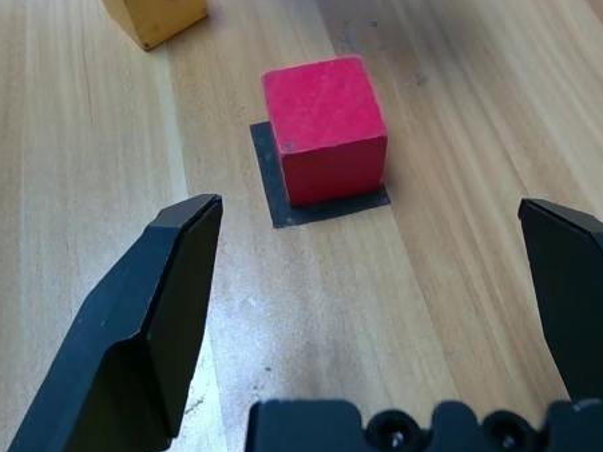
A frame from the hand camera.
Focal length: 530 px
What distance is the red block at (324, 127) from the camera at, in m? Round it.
Around 0.19m
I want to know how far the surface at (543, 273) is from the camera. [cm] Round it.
Around 12cm
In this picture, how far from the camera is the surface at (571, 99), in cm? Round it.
Around 23cm
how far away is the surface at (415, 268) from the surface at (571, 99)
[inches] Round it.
Around 4in
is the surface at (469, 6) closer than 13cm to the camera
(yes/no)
No
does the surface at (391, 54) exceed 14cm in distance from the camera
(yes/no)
Yes
